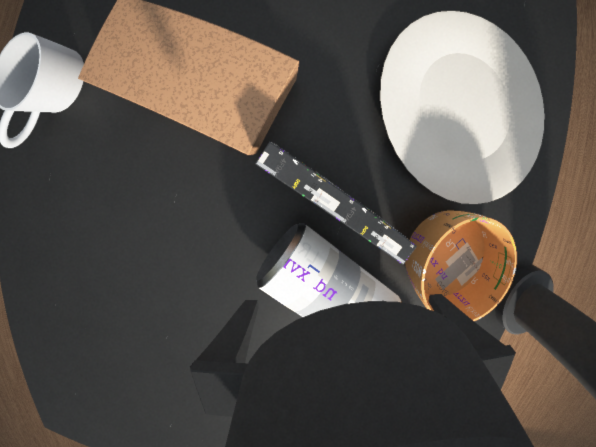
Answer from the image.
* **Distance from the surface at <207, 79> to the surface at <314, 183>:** 0.106 metres
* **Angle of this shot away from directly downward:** 14°
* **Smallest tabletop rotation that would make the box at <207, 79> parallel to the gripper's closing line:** 29°
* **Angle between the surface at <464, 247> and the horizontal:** 0°
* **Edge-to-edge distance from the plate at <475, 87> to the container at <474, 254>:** 0.008 metres
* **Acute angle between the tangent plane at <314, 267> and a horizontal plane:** 29°
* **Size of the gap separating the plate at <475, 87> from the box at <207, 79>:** 0.072 metres
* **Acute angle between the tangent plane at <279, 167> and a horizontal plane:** 0°
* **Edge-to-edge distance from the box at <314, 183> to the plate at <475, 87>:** 0.048 metres
